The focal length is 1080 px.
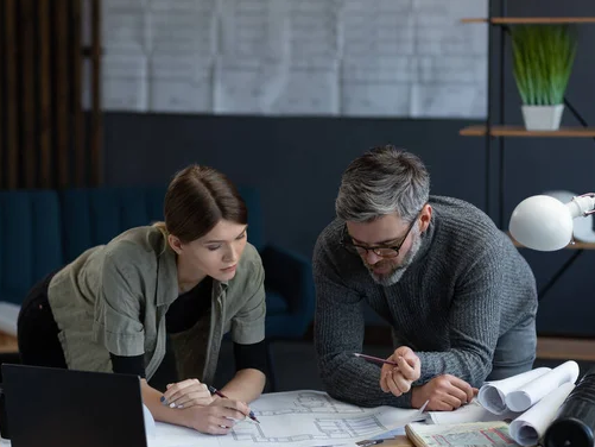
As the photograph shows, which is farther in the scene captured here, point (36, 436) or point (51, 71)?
point (51, 71)

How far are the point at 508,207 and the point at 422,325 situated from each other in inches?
120

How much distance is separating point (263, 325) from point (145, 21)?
132 inches

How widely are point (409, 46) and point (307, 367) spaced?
5.58 feet

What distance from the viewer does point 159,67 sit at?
562 cm

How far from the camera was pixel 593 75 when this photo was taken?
532 cm

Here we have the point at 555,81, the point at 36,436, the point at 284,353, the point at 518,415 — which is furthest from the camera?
the point at 284,353

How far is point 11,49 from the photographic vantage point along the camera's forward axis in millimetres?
5418

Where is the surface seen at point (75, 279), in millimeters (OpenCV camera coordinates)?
(-556, 141, 2696)

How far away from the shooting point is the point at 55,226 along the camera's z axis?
5.12m

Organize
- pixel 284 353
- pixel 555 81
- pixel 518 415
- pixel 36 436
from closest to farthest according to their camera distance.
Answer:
1. pixel 36 436
2. pixel 518 415
3. pixel 555 81
4. pixel 284 353

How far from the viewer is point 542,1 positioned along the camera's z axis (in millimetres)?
5346

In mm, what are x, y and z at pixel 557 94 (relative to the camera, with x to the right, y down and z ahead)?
(1115, -553, 4649)

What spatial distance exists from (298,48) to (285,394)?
340 cm

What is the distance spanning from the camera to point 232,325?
2.55 meters

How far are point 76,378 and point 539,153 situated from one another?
411 centimetres

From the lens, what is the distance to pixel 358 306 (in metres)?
2.50

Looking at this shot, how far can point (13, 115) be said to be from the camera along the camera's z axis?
215 inches

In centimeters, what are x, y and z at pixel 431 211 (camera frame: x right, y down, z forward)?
(30, -3, 242)

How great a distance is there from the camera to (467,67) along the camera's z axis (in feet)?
17.9

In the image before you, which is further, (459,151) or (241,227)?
(459,151)

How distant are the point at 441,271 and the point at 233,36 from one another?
3388 millimetres

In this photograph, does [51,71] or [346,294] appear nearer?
[346,294]
